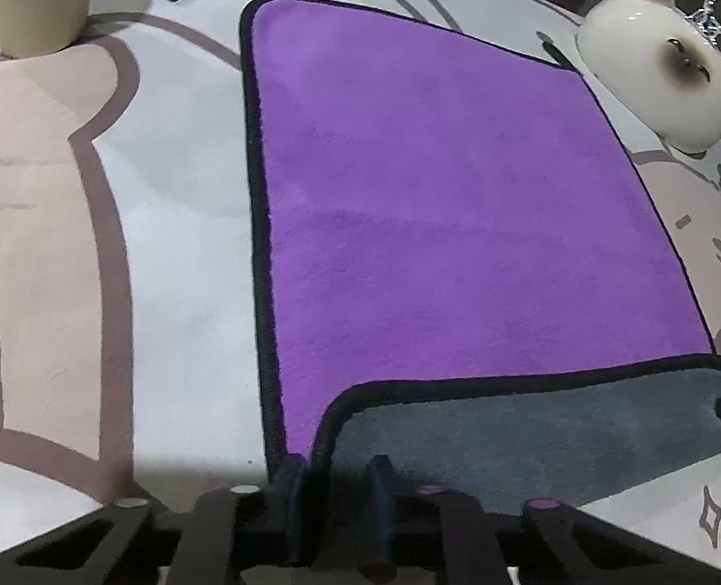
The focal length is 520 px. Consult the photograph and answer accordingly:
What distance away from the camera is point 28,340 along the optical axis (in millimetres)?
153

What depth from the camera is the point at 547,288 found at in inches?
9.82

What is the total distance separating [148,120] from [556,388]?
0.219 metres

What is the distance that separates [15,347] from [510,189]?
24.9cm

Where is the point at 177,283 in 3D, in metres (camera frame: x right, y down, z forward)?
(-0.067, -0.004, 0.184)

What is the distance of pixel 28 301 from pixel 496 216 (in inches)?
8.56

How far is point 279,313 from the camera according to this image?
0.189 metres

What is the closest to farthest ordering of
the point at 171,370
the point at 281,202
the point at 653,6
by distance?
the point at 171,370 → the point at 281,202 → the point at 653,6

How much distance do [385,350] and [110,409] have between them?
102 millimetres

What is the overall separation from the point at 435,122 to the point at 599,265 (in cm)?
12.3

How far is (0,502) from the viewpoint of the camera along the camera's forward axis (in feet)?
0.408

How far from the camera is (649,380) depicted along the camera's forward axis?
0.238 metres

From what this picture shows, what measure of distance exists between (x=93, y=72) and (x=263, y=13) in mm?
112

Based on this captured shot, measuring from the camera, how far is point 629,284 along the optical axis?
282 mm

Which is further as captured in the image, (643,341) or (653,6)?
(653,6)

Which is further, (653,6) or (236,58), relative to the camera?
(653,6)

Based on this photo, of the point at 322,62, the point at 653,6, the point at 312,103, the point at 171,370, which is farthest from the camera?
the point at 653,6

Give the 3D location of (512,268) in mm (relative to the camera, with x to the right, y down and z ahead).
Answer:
(74, -13, 247)

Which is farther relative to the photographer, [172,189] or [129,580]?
[172,189]

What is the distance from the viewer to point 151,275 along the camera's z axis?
0.182 m

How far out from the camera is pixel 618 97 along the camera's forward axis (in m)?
0.426

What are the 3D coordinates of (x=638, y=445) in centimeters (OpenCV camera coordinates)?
(12.9, 6.7, 20.8)

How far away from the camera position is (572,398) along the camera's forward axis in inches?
8.32
